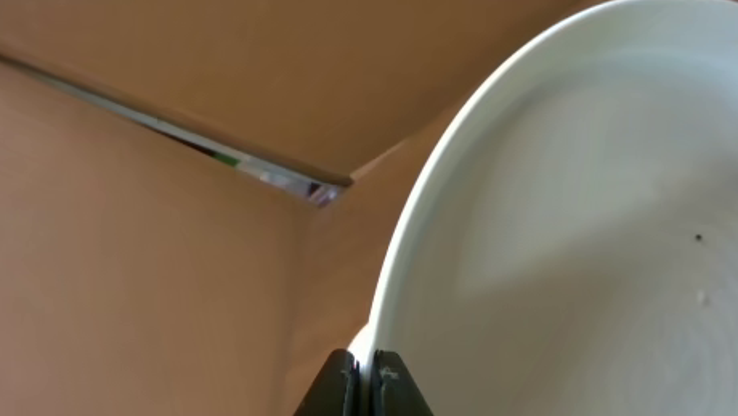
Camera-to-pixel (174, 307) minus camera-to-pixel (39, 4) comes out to 141 mm.
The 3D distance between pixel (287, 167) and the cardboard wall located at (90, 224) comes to 325 mm.
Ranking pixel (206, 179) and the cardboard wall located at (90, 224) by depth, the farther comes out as pixel (206, 179).
